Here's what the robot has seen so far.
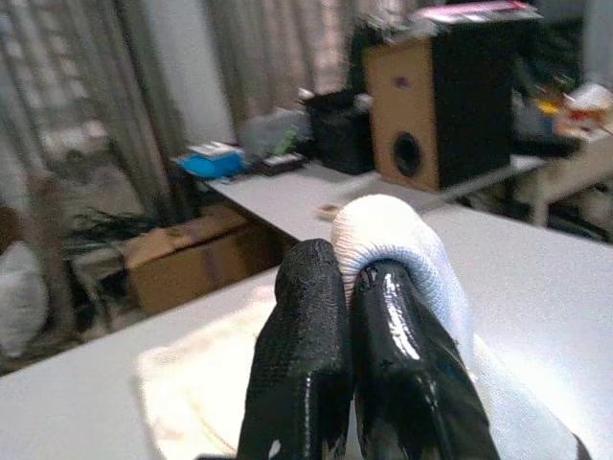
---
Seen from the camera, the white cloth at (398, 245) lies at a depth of three inches.
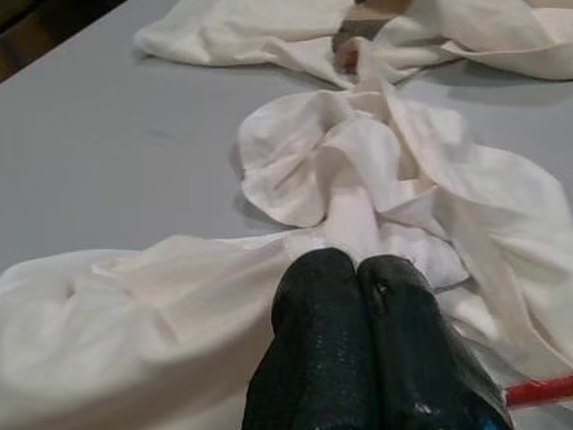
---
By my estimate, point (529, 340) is ten inches from the camera.
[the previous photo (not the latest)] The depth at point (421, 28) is thirty-seven inches.
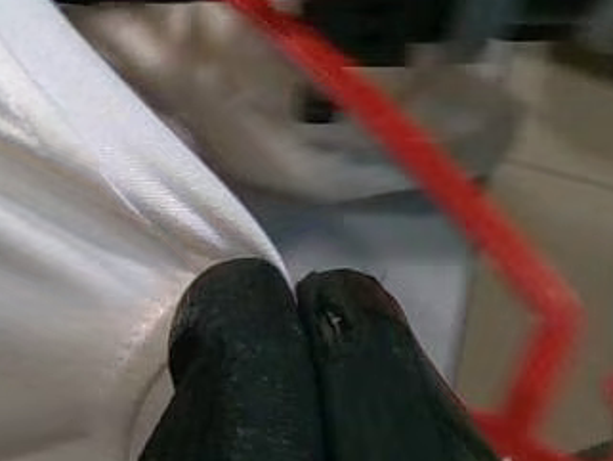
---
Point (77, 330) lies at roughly four inches from the camera.
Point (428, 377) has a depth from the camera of three inches.
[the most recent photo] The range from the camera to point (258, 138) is eight inches.
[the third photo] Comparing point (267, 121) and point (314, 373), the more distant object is point (267, 121).
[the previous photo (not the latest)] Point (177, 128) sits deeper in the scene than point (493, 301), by eight inches.
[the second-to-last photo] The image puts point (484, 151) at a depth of fourteen inches.
